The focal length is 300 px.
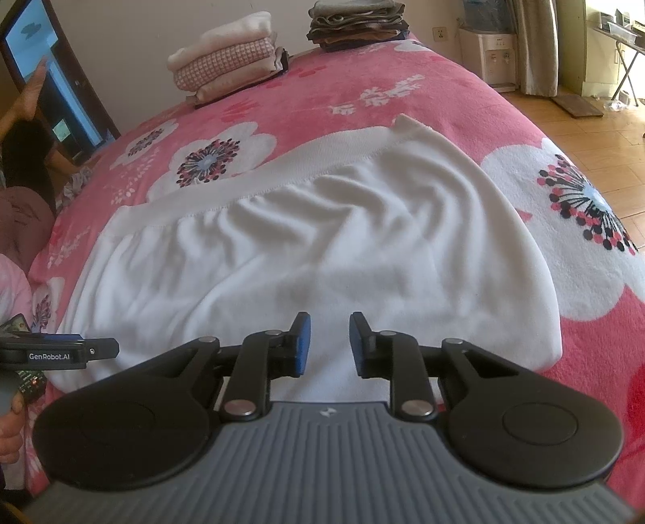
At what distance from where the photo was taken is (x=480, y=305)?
172 millimetres

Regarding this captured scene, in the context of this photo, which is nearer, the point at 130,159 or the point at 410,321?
the point at 410,321

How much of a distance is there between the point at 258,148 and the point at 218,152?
0.09 metres

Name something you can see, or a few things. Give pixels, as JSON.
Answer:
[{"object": "band", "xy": [258, 181]}, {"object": "person", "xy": [28, 161]}]

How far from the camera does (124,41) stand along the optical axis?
1.22 metres

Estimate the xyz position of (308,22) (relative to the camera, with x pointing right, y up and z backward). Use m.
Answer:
(-0.106, 1.273, -1.319)

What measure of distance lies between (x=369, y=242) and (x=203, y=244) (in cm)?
17.5

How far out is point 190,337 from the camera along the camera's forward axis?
21.4 centimetres

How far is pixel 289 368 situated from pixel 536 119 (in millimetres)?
1585

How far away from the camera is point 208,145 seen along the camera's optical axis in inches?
19.95

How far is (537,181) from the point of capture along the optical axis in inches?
8.98

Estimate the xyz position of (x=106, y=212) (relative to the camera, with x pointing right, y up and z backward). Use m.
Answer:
(-0.439, 0.078, -0.480)

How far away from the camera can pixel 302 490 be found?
3.6 centimetres

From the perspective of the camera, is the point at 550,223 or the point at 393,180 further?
the point at 393,180

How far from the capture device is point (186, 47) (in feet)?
2.01

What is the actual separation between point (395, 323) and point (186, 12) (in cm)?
193.6

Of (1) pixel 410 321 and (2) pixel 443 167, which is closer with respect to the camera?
(1) pixel 410 321

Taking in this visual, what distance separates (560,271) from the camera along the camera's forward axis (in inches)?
6.72
